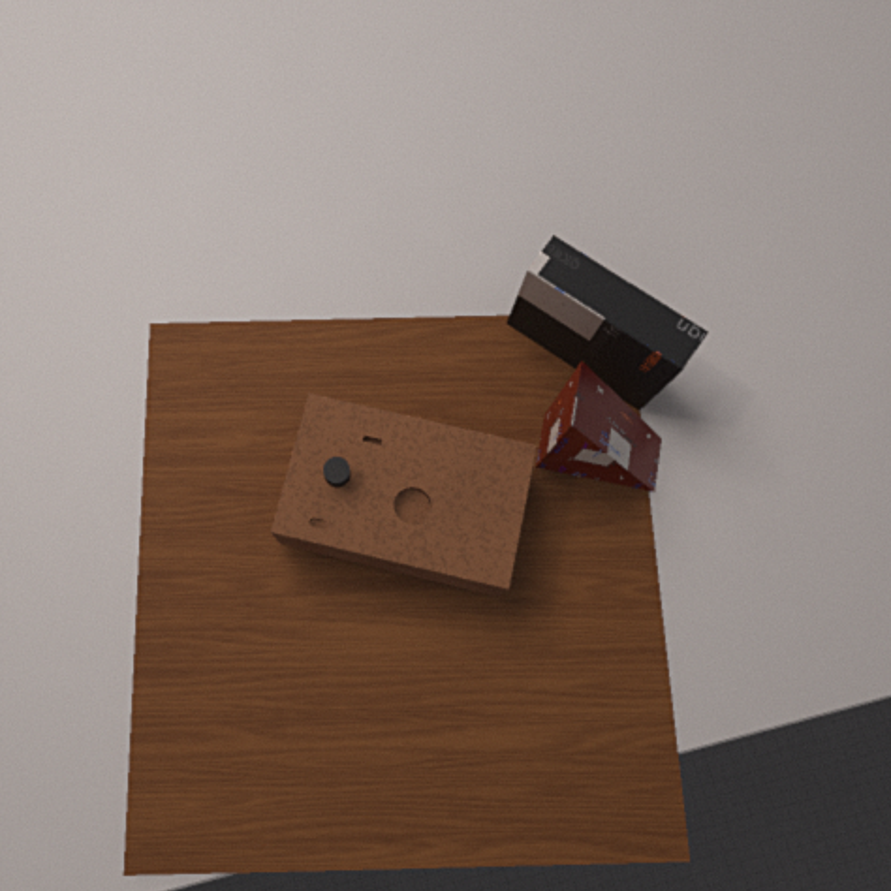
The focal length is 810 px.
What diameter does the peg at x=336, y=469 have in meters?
0.017
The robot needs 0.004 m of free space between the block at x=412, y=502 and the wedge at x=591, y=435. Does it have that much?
Yes
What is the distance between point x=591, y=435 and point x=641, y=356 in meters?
0.073
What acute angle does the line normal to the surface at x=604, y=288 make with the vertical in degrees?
0
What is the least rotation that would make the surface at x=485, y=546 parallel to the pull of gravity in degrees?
90
